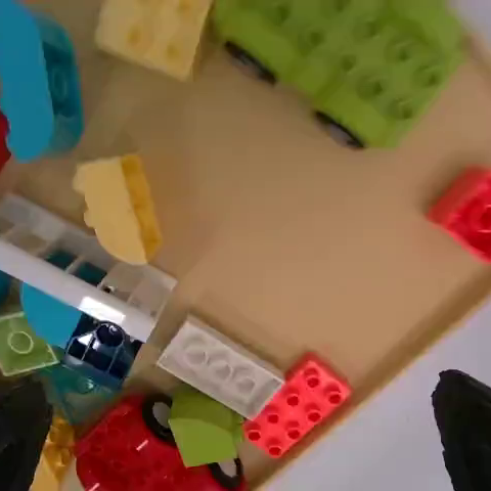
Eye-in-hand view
the pale yellow curved block at (121, 207) how wide
Measure in mm. Use a full sentence.
Answer:
The width of the pale yellow curved block at (121, 207) is 31mm.
how long is the thing, the pale yellow curved block at (121, 207)
Measure in mm. Use a full sentence.
Answer:
Physically, the pale yellow curved block at (121, 207) is about 47mm in length.
Camera-wise, the pale yellow curved block at (121, 207) or the white block at (221, 365), which is closer? Use a full sentence.
Answer:
The pale yellow curved block at (121, 207) and the white block at (221, 365) differ in depth, and the closer of them is the pale yellow curved block.
